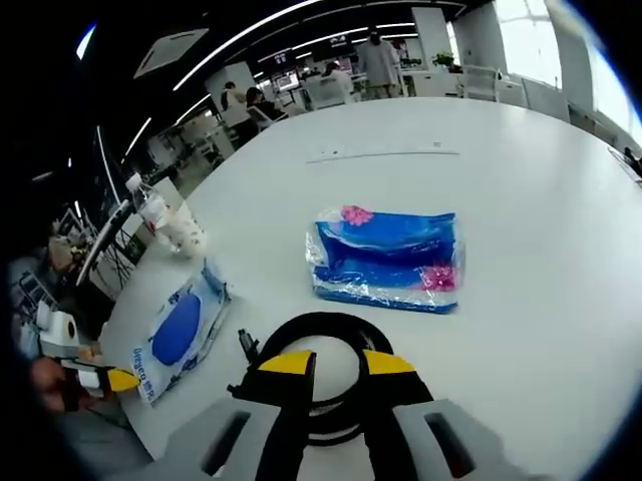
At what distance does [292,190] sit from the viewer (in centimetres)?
33.5

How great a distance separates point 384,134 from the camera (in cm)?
40.3

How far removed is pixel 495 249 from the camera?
0.160m

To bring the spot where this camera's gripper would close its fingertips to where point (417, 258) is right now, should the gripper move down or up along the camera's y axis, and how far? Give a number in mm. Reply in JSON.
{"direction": "up", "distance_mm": 49}

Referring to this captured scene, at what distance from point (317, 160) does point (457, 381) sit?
0.406 meters

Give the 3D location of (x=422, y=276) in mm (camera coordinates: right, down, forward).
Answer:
(76, 21, 164)

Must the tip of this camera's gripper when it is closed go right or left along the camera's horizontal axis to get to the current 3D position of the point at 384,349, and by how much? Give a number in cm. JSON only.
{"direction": "right", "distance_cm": 2.6}

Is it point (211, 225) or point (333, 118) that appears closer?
point (211, 225)

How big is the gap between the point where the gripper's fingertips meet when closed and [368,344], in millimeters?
21

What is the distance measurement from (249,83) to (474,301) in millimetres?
4762

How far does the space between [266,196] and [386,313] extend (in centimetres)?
28.6

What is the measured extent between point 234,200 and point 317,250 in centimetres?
28.6

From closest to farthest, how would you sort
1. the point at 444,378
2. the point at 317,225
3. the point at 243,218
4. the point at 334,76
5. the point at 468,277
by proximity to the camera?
the point at 444,378 → the point at 468,277 → the point at 317,225 → the point at 243,218 → the point at 334,76

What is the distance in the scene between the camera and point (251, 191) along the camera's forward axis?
0.387 m

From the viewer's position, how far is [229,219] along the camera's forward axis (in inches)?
13.38

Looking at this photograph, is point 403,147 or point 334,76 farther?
point 334,76

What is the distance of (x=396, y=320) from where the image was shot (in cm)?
15.3

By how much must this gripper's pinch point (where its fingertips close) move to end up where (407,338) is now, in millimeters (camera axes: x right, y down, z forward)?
(45, 9, 13)

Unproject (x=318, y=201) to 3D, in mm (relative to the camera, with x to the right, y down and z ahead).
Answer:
(-18, -68, 289)

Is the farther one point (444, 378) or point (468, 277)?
point (468, 277)

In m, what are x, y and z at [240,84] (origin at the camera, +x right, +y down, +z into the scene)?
(-1.833, -3.358, 2.992)

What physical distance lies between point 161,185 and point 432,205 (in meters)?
2.035

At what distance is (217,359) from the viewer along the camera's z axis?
168 millimetres

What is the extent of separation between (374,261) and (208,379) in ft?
0.656

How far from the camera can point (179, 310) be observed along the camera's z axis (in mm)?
218

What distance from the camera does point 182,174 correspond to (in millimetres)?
3661

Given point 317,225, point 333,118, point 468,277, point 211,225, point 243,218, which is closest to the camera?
point 468,277
